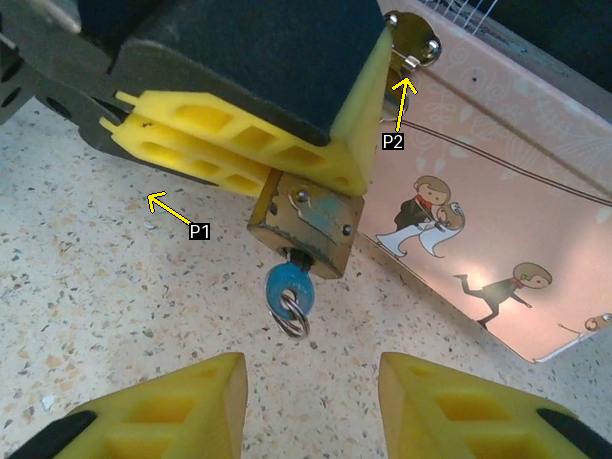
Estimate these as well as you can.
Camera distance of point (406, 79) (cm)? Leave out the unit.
12.5

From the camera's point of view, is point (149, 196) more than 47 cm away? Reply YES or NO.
NO.

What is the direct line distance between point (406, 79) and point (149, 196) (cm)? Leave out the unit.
13.3

